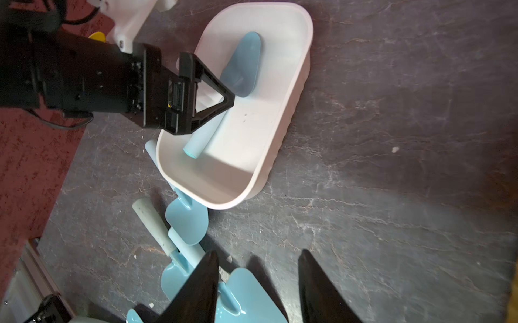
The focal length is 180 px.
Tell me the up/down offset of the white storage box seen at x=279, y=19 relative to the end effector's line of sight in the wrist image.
Go 133 mm up.
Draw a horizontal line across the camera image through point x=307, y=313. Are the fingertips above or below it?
In the camera image, the fingertips are above point x=307, y=313.
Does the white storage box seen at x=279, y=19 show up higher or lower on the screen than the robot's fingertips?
In the picture, the white storage box seen at x=279, y=19 appears higher than the robot's fingertips.
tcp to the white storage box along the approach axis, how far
I'd say 226 mm.
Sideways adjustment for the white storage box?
Probably 29 mm right.
